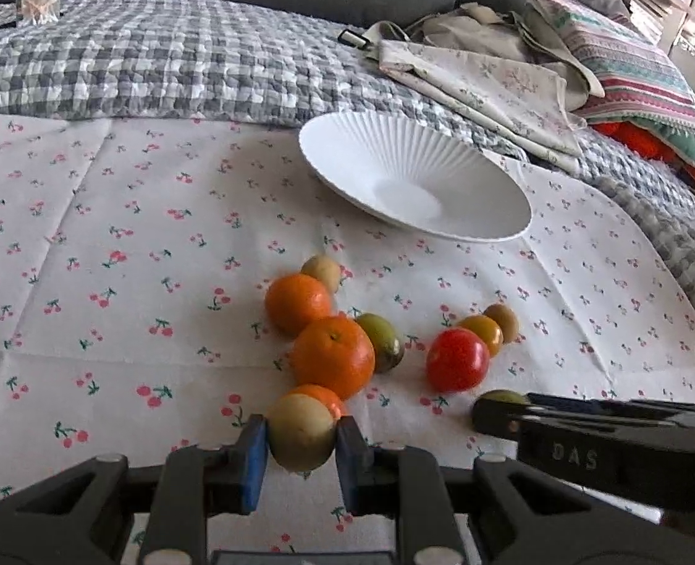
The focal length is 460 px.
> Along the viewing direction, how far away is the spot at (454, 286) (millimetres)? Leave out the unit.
343
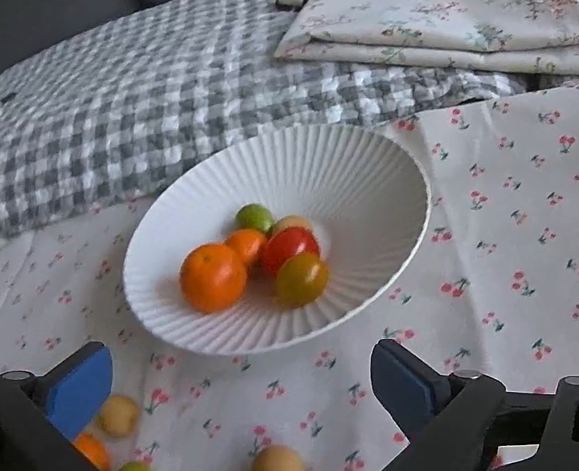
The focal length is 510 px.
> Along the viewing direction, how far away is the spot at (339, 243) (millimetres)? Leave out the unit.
353
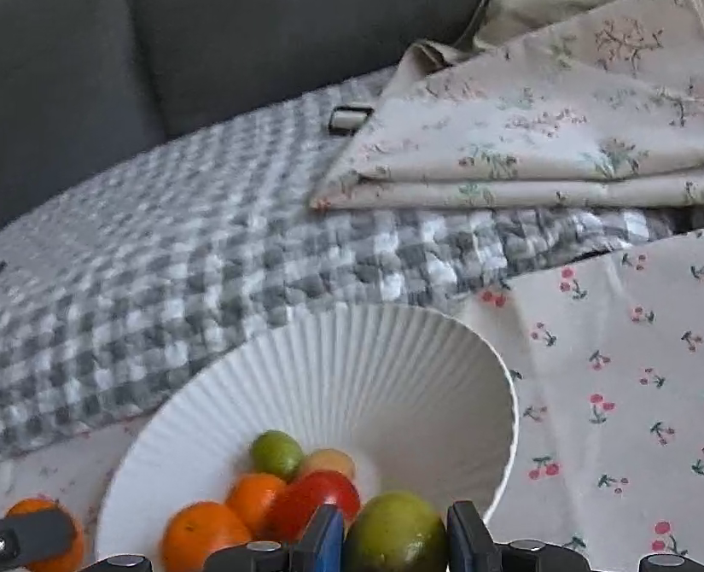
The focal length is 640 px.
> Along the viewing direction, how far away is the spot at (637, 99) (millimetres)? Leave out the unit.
423
